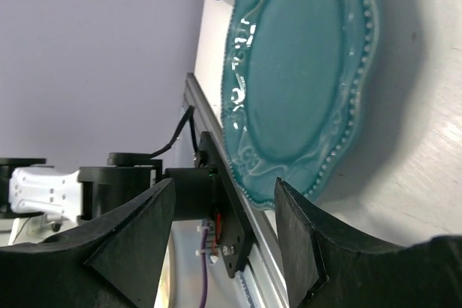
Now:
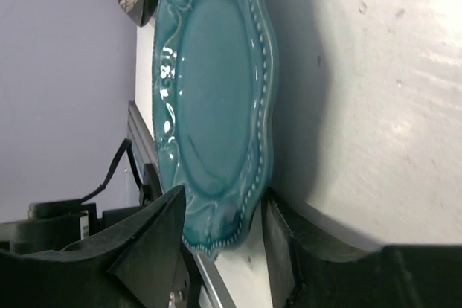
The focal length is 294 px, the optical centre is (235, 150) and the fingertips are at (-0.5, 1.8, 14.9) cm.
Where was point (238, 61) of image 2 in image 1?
[326, 35]
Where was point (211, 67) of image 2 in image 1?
[294, 40]
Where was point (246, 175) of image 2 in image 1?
[330, 138]
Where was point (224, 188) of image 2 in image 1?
[295, 154]
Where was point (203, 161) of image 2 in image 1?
[273, 128]
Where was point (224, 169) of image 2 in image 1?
[297, 137]
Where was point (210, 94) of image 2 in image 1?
[290, 65]
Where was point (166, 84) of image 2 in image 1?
[239, 56]
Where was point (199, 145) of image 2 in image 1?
[271, 114]
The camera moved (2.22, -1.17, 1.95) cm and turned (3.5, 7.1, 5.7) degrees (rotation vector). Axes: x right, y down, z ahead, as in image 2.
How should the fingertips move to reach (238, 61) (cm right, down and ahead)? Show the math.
Match in image 1: (326, 35)
Lens distortion: small
With the camera's turn undone = (326, 35) rotated by (-3.5, -7.1, -5.7) degrees = (276, 52)
Shift in x = 276 - 238 = 38 px
Pixels from centre = 276 - 235 = 41 px
Depth = (focal length * move right - pixels from centre * move ahead) / shift = (294 * 2.22 - 41 * 1.95) / 38 = (652.68 - 79.95) / 38 = 572.73 / 38 = 15.1 cm
Right of the camera = (x - centre x) * depth / focal length = (238 - 235) * 15.1 / 294 = 0.2 cm
Down from the camera = (y - centre y) * depth / focal length = (61 - 150) * 15.1 / 294 = -4.6 cm
Offset = (right, down, depth) - fingertips = (0.2, -4.6, 15.1) - (-0.5, 1.8, 14.9) = (0.7, -6.4, 0.2) cm
Between the fingers? no
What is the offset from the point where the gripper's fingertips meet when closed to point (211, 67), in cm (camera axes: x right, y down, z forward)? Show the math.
Match in image 1: (294, 40)
Lens distortion: small
With the camera's turn undone = (294, 40) rotated by (-3.5, -7.1, -5.7) degrees = (246, 58)
Shift in x = 246 - 211 = 35 px
Pixels from centre = 246 - 235 = 11 px
Depth = (focal length * move right - pixels from centre * move ahead) / shift = (294 * 2.22 - 11 * 1.95) / 35 = (652.68 - 21.45) / 35 = 631.23 / 35 = 18.0 cm
Right of the camera = (x - centre x) * depth / focal length = (211 - 235) * 18.0 / 294 = -1.5 cm
Down from the camera = (y - centre y) * depth / focal length = (67 - 150) * 18.0 / 294 = -5.1 cm
Offset = (right, down, depth) - fingertips = (-1.5, -5.1, 18.0) - (-0.5, 1.8, 14.9) = (-1.0, -6.9, 3.1) cm
Between the fingers? no
